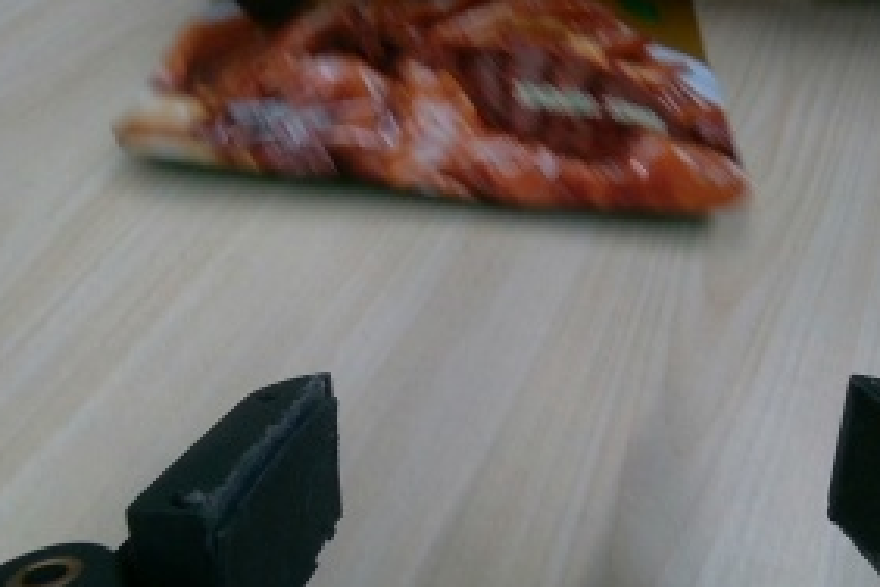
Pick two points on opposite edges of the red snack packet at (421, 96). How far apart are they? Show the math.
Actual span ≈ 15.3 cm
Endpoints: (153, 85), (723, 110)
Apparent span = √((723 - 153)² + (110 - 85)²) = 571 px
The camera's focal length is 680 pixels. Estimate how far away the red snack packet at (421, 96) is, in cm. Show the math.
Depth = focal length · actual span / apparent span = 680 · 15.3 / 571 = 18.2 cm
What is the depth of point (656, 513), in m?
0.144
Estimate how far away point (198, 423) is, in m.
0.143
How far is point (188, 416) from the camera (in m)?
0.143
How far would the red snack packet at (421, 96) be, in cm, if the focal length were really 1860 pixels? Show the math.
Depth = focal length · actual span / apparent span = 1860 · 15.3 / 571 = 49.8 cm
